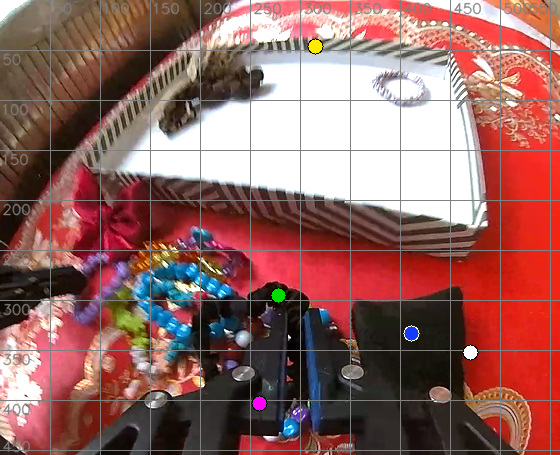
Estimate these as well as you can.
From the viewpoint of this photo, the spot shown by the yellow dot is twenty-seven centimetres away.
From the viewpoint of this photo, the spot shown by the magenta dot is seven centimetres away.
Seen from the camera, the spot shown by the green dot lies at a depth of thirteen centimetres.
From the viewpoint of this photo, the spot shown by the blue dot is eleven centimetres away.
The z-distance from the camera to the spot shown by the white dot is eleven centimetres.
